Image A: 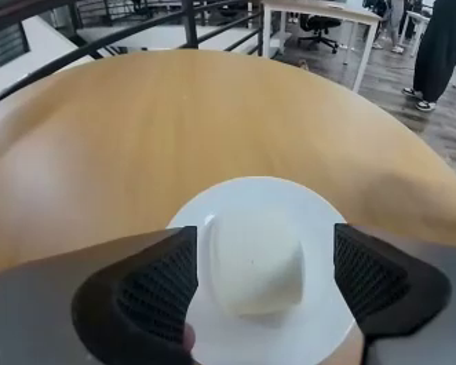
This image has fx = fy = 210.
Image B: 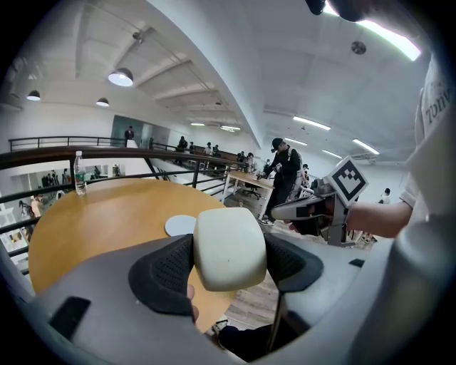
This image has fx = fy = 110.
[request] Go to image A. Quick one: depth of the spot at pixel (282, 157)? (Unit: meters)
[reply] 0.220
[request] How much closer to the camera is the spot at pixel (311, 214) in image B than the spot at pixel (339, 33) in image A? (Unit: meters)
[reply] 2.541
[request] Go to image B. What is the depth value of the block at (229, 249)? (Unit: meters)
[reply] 0.068
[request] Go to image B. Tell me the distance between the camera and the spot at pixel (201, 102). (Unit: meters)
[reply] 4.830
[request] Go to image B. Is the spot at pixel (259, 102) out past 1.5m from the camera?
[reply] Yep.
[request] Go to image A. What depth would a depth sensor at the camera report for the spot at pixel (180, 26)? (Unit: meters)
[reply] 3.370
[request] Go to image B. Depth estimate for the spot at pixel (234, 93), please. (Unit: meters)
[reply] 1.690
